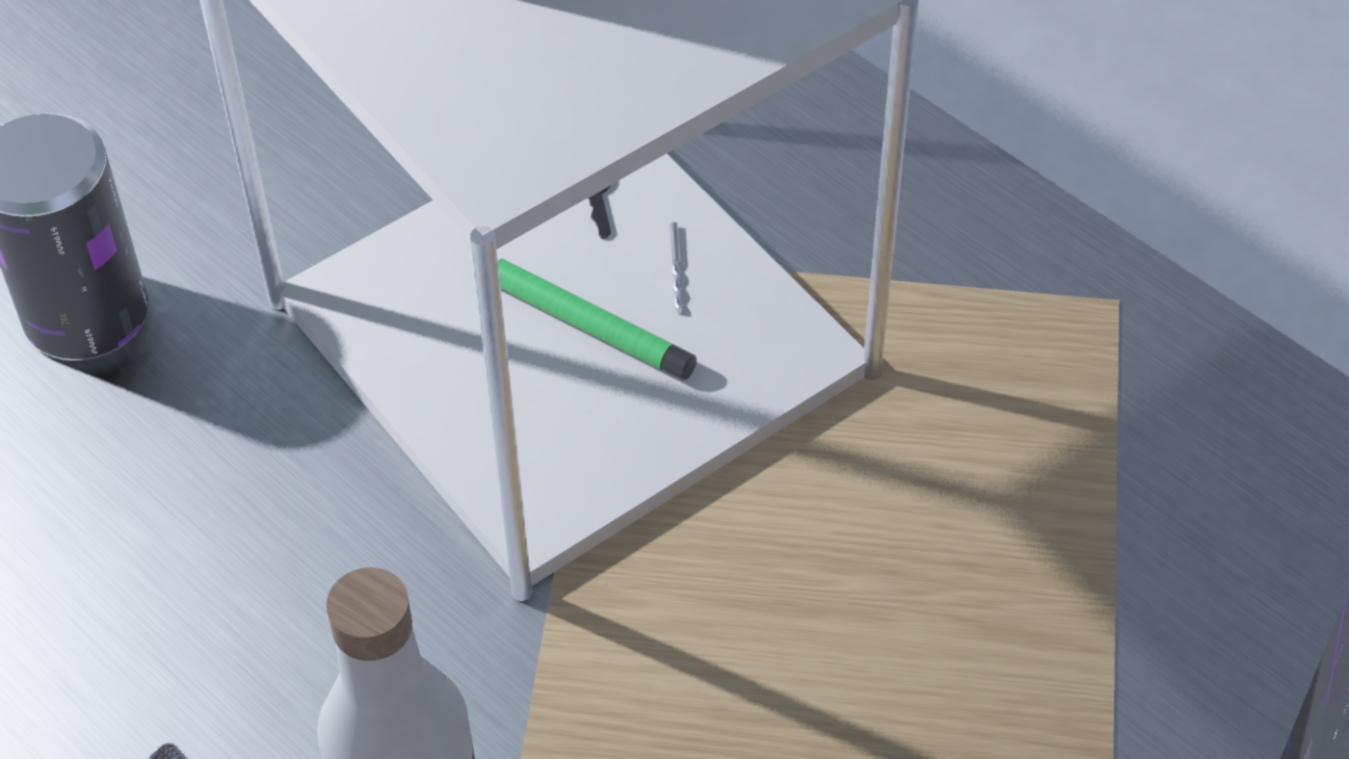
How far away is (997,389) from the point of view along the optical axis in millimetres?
1225

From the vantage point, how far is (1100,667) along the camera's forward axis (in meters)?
1.127

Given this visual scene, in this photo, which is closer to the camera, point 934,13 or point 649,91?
point 649,91

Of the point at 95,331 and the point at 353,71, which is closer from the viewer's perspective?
the point at 353,71

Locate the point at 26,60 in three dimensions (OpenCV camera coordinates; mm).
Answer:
(-369, -182, 1372)

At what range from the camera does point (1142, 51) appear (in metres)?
2.586

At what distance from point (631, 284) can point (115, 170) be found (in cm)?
29.9

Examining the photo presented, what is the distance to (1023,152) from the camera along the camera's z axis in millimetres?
2500

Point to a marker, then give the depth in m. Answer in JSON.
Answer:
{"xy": [595, 321], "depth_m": 1.220}

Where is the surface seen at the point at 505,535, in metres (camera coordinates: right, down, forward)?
(-0.078, 0.072, 1.111)

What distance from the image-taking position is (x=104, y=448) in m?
1.209

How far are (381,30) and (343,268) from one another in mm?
268

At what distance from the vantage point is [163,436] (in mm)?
1213

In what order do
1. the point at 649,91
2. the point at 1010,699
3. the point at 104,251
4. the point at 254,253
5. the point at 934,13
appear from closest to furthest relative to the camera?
1. the point at 649,91
2. the point at 1010,699
3. the point at 104,251
4. the point at 254,253
5. the point at 934,13

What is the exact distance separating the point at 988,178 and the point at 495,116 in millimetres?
410

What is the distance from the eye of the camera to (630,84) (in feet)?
3.253

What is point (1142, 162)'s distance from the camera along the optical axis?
2491mm

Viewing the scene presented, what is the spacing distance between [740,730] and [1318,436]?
1.101 feet
